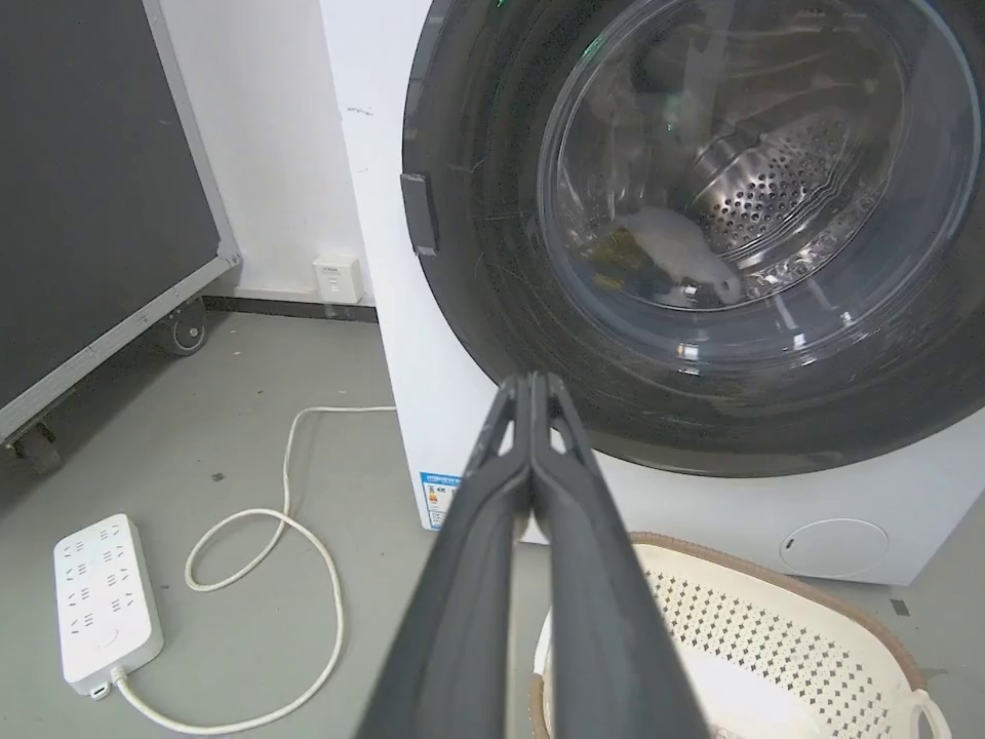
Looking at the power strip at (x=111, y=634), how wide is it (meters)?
0.111 meters
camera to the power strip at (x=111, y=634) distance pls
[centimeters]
55.6 centimeters
